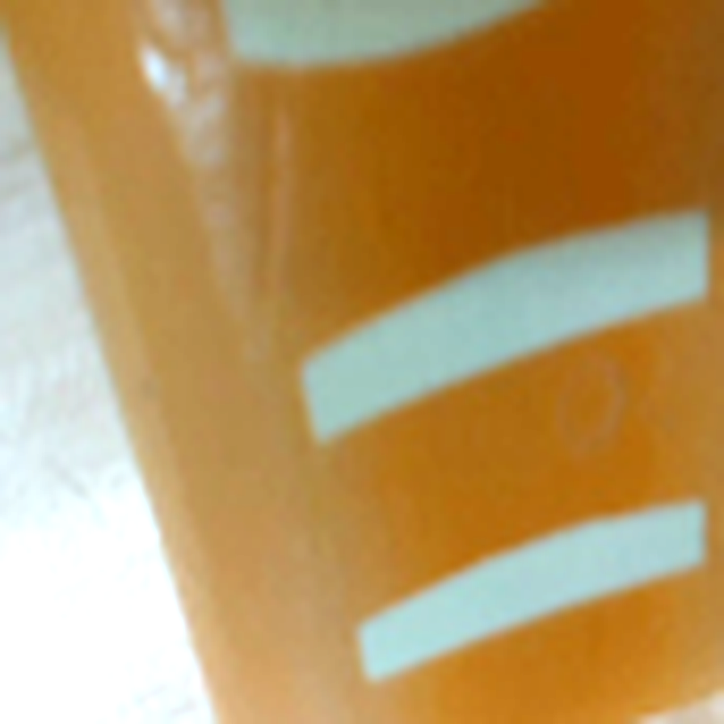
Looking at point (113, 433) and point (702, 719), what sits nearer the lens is point (113, 433).
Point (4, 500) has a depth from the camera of 9.0 cm.
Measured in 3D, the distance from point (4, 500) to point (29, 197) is 2.3 cm.
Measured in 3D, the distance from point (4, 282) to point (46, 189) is 0.7 cm.
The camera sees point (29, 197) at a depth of 7.7 cm.
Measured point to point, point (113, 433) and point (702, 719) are 7.1 cm apart.
